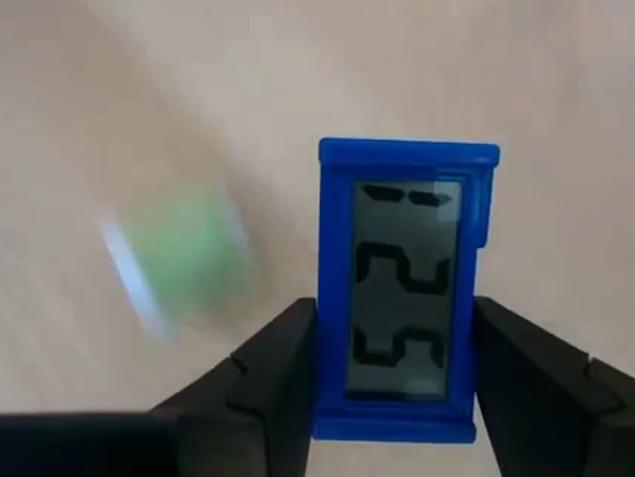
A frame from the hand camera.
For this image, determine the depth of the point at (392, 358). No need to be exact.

4 in.

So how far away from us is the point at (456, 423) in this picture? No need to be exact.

4 in.

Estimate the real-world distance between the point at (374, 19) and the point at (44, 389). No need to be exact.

7 in.

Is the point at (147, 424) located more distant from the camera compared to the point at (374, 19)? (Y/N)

N.

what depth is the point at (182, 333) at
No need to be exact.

7 in.

